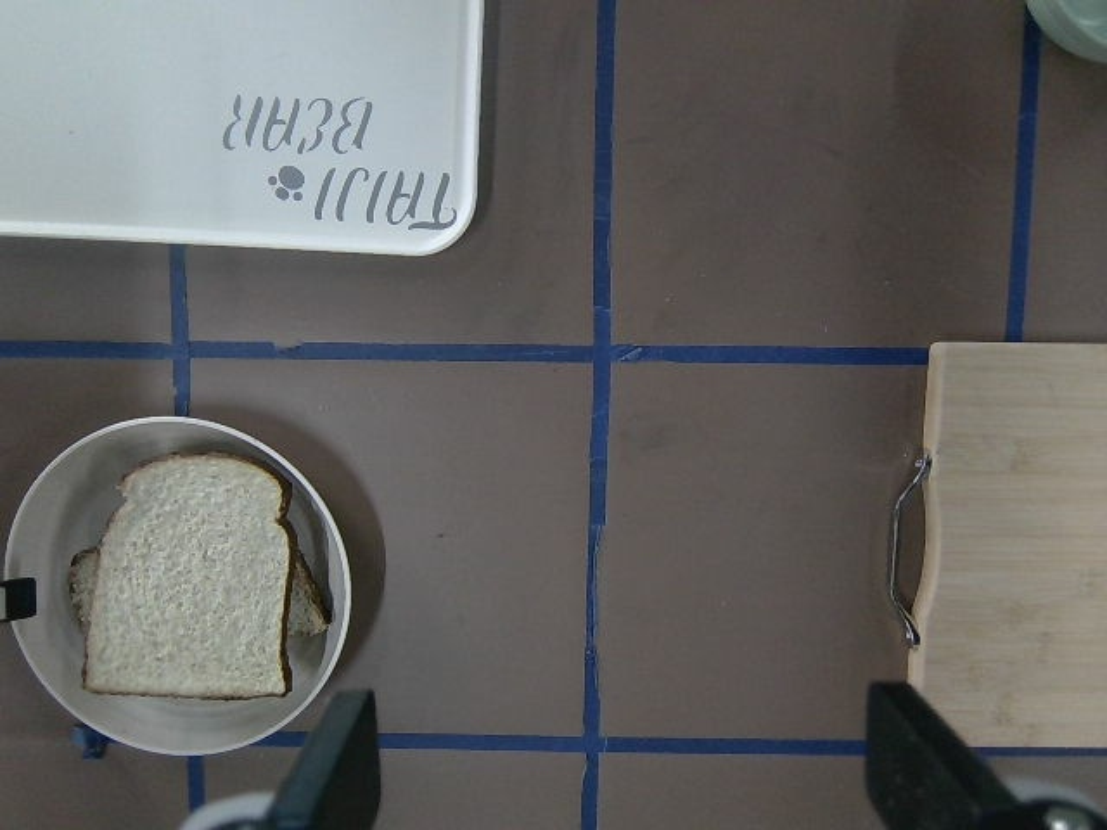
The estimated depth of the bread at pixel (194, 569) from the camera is 44.0 centimeters.
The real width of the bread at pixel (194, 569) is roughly 10.3 centimeters.
